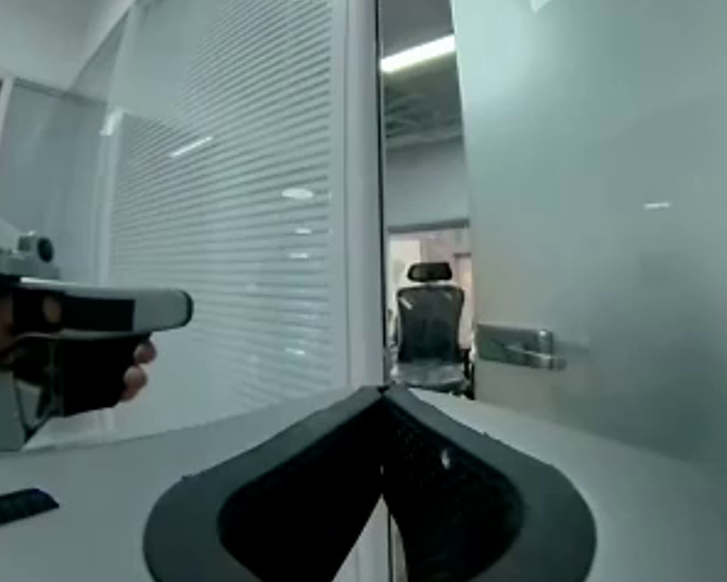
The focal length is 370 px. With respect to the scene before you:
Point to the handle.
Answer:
[517, 352]

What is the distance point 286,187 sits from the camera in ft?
2.127

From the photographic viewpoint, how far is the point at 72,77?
1883 mm

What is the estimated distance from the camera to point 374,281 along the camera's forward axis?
562mm

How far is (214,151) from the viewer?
0.794 m

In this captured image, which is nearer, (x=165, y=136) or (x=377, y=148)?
(x=377, y=148)

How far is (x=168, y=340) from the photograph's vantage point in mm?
914

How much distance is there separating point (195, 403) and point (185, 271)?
31.6cm

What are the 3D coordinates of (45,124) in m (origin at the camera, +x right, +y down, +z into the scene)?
(-2.164, -1.005, 1.869)

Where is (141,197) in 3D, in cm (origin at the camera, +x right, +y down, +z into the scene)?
(-70.5, -26.9, 104.3)

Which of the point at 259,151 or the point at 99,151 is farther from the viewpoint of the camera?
the point at 99,151

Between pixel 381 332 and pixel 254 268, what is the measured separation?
11.53 inches

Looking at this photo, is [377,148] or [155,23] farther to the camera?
[155,23]

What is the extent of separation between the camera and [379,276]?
567 millimetres

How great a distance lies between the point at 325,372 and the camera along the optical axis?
1.988 feet

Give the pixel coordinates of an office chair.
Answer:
[428,315]

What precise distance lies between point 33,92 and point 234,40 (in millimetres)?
2254

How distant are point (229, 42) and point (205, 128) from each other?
23.6 centimetres

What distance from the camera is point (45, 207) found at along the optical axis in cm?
195.5
